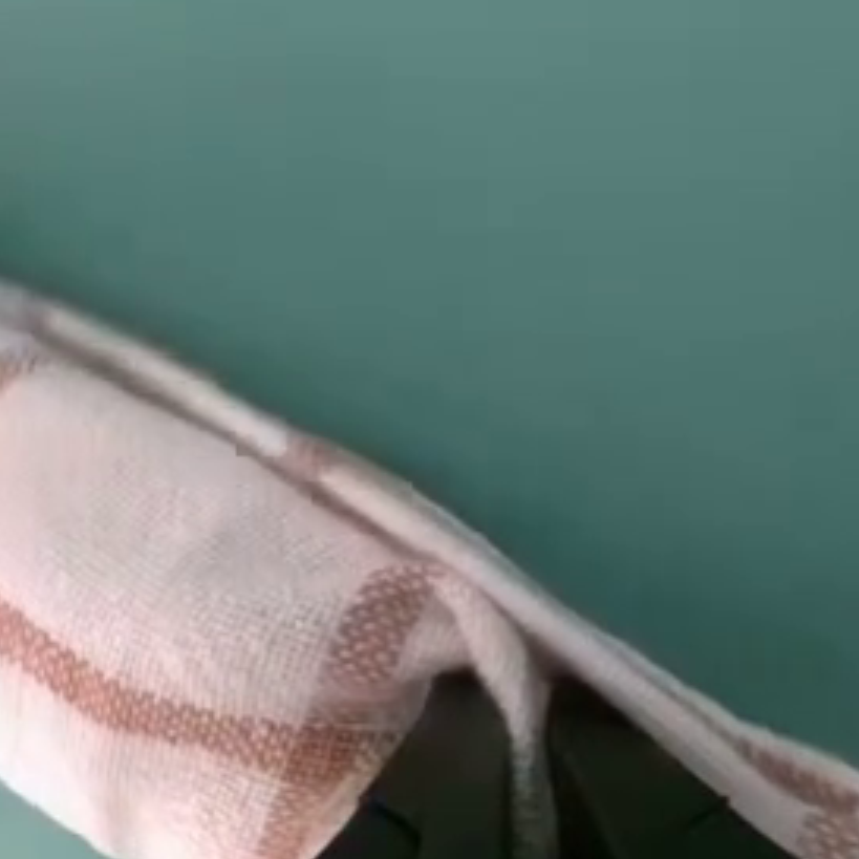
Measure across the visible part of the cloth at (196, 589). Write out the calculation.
True size ≈ 6.0 cm
Edge pixels: (69, 826), (286, 425)
Apparent size = √((286 − 69)² + (826 − 425)²) = 456 px
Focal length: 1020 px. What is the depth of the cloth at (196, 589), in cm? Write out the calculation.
Depth = focal length × true size ÷ apparent size = 1020 × 6.0 ÷ 456 = 13.4 cm
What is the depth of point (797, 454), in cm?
9.3
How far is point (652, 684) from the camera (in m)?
0.099
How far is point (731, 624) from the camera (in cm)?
10.2
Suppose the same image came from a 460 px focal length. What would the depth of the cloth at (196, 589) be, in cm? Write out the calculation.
Depth = focal length × true size ÷ apparent size = 460 × 6.0 ÷ 456 = 6.1 cm
